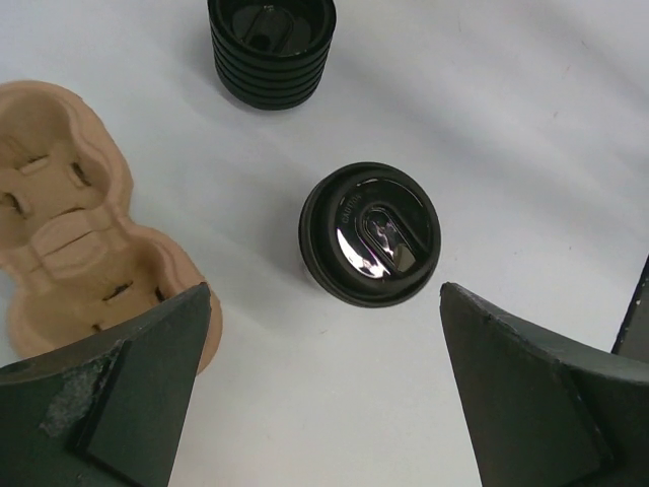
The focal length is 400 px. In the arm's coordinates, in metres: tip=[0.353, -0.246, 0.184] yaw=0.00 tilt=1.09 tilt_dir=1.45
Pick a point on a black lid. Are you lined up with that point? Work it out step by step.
Black lid: at (370, 233)
Going straight down, the gripper lands at: (278, 311)
Offset right in the picture ≈ 0.041 m
Offset up in the picture ≈ 0.039 m
Picture right, in the arm's axes = (cos(yaw), sin(yaw)) = (cos(0.00), sin(0.00)) = (1.000, 0.000)
Picture up, in the arm's axes = (-sin(yaw), cos(yaw)) = (0.000, 1.000)
Move = offset right · picture right + offset up · picture up = 0.041 · (1.000, 0.000) + 0.039 · (0.000, 1.000) = (0.041, 0.039) m
New position = tip + move = (0.353, -0.246) + (0.041, 0.039) = (0.394, -0.207) m
Distance to move = √(0.041² + 0.039²) = 0.057 m
Lined up (within 0.02 m)? 0.057 ≥ 0.02, so no
